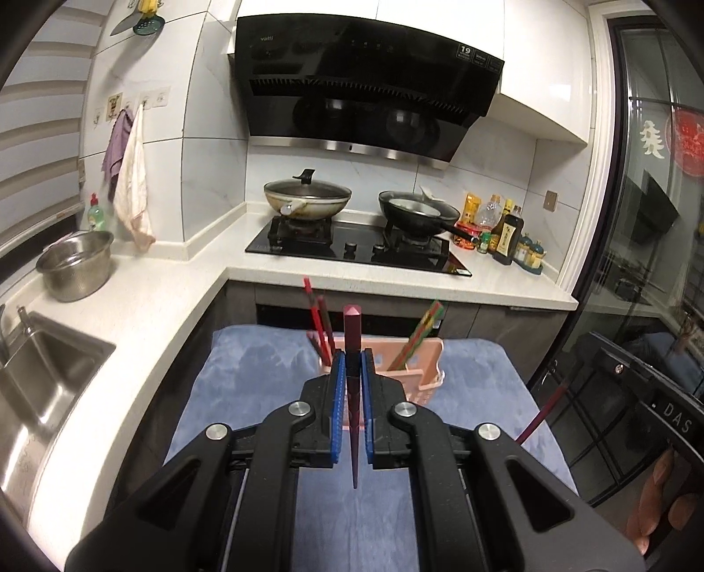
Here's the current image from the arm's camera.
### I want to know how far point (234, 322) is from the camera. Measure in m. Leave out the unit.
0.81

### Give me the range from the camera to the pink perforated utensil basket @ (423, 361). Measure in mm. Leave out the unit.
418

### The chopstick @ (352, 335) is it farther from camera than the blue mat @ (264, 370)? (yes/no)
No

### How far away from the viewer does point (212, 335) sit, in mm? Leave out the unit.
654

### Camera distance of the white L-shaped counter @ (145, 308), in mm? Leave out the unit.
473

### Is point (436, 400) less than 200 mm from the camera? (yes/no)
No

